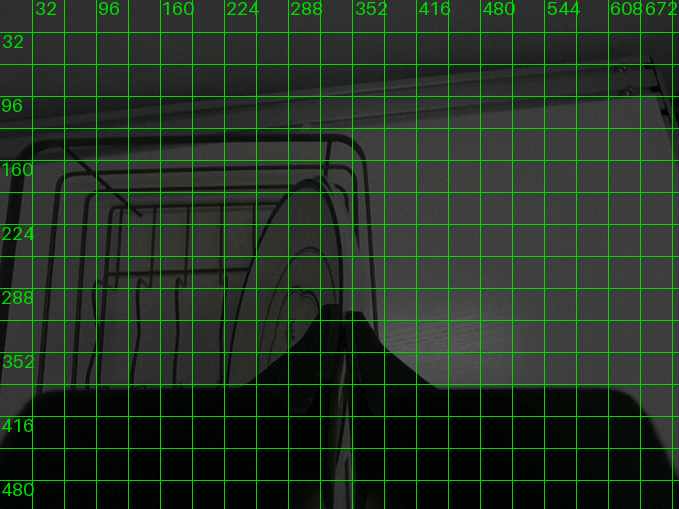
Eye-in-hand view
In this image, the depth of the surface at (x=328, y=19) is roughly 37.5 cm.
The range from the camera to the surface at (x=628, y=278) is 41.2 cm.
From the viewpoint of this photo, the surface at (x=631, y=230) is 42.3 cm away.
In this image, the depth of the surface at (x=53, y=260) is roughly 38.1 cm.
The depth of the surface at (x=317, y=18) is 37.2 cm.
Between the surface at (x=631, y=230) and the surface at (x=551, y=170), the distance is 10.2 cm.
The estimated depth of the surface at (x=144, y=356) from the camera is 37.1 cm.
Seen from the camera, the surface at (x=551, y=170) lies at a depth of 43.1 cm.
